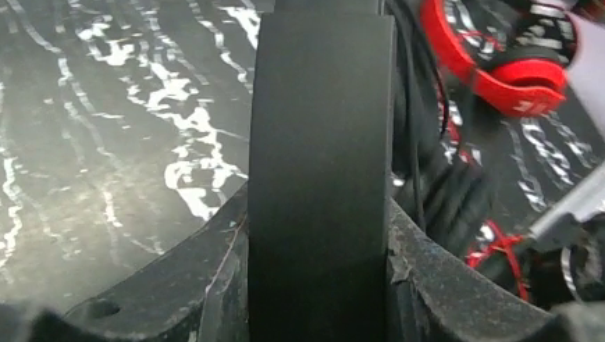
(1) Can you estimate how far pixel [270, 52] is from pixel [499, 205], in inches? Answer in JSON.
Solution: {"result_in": 22.7}
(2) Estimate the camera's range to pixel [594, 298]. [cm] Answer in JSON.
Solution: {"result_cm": 53.1}
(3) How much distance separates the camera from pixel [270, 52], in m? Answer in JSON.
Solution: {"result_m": 0.108}
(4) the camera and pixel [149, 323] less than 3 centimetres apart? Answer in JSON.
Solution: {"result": false}
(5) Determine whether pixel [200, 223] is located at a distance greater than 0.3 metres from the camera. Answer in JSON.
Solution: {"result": true}
